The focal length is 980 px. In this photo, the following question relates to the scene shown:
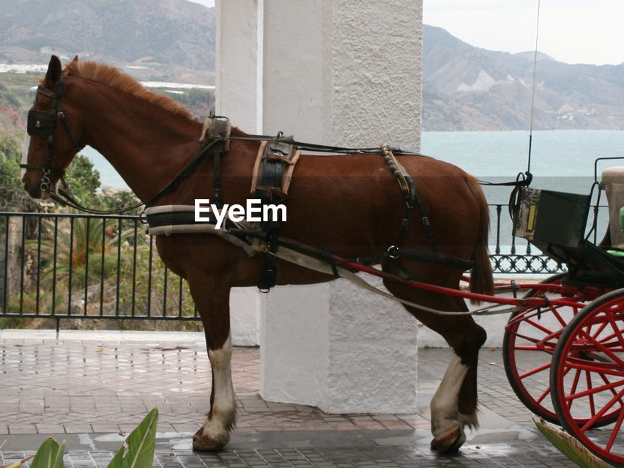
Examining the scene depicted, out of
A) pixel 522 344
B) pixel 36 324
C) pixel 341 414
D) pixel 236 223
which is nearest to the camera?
pixel 236 223

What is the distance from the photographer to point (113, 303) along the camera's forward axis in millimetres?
33509

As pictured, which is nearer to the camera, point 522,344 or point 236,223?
point 236,223

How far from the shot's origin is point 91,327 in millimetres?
31101

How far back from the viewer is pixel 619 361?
557cm

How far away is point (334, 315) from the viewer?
685 centimetres

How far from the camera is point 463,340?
19.3 feet

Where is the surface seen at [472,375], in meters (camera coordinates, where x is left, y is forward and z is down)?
(-0.97, 5.95, 0.85)

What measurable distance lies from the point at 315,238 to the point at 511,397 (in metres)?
2.61

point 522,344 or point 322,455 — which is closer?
point 322,455

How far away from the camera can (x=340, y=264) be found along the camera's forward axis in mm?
5725

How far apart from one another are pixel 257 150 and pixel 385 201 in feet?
2.73

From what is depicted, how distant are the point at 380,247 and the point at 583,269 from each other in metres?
1.28

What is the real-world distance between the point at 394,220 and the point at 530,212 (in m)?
0.91

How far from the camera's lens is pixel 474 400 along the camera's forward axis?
6.01 m

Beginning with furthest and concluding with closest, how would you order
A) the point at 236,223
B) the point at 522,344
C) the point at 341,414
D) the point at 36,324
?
1. the point at 36,324
2. the point at 522,344
3. the point at 341,414
4. the point at 236,223

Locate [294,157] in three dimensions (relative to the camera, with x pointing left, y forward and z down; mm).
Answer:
(102, 5803, -456)

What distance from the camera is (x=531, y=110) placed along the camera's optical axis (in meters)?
5.54

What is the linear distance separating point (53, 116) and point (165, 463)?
6.97 ft

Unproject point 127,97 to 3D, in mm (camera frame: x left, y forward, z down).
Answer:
(1117, 5901, -827)

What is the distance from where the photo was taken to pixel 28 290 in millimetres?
37038

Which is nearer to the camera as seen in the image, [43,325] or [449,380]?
[449,380]

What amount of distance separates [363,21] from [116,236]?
103ft
